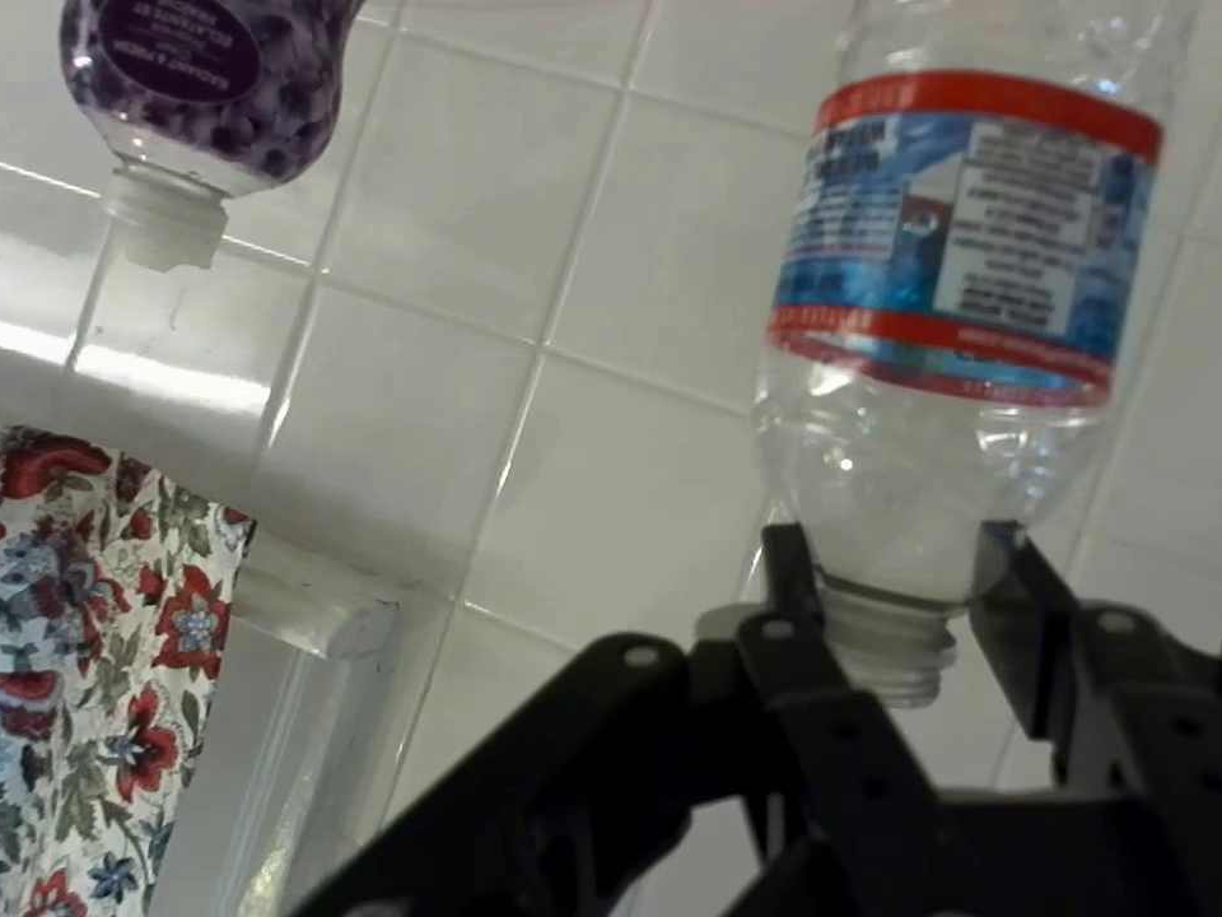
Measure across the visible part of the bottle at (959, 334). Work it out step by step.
Actual size ≈ 5.4 cm
Edge pixels: (775, 294), (1111, 368)
Size in the image = sqrt((1111 - 775)^2 + (368 - 294)^2) = 344 px
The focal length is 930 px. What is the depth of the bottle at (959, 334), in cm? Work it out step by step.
Depth = focal length * actual size / size in the image = 930 * 5.4 / 344 = 14.6 cm
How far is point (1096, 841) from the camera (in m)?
0.089
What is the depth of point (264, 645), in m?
0.370
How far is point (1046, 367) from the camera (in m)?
0.135
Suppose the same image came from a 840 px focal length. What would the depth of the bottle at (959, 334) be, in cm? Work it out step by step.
Depth = focal length * actual size / size in the image = 840 * 5.4 / 344 = 13.2 cm
